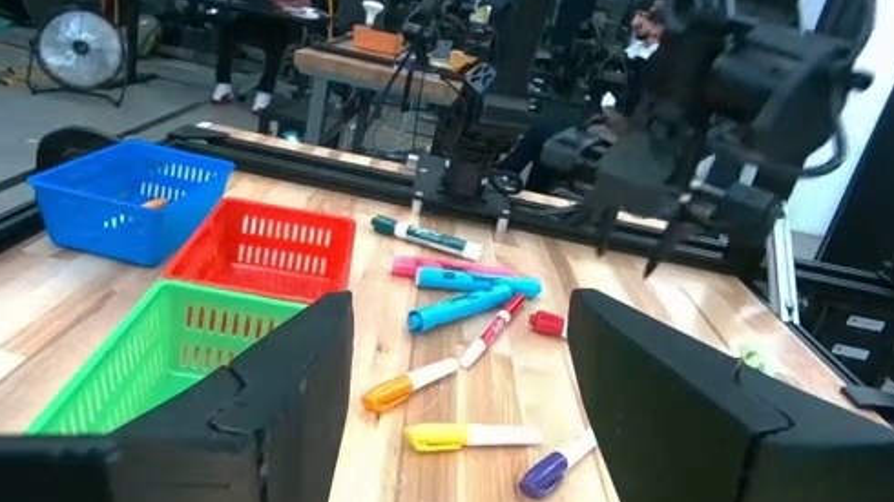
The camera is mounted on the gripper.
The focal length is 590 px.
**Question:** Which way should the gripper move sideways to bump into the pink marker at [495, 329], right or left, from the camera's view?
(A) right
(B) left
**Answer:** A

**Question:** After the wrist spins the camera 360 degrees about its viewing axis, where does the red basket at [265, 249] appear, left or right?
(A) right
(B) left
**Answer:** B

